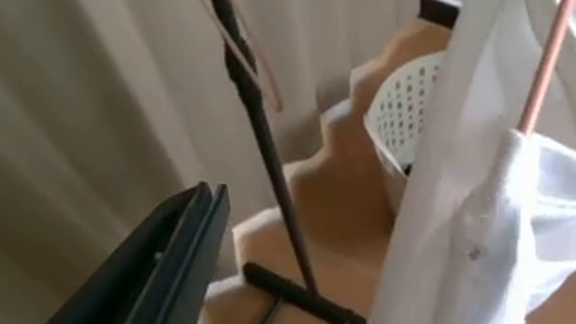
**between pixel [188, 94] and pixel [328, 159] which is further from camera
Tell me briefly.**
Probably pixel [328, 159].

**Judging by depth only, is pixel [321, 46] nearer to the viewer than pixel [76, 251]? (yes/no)**
No

**Checking: how far is pixel [328, 0] from my camera right now, in centimeters? Tell me briefly.**
Estimated at 136.8 centimetres.

**Using depth, how far is pixel [218, 41] from pixel [328, 159], in centimeters? Tell me briefly.**
Roughly 63.7 centimetres in a straight line.

**From the camera's point of view, is pixel [218, 41] more than 55 centimetres away? (yes/no)**
Yes

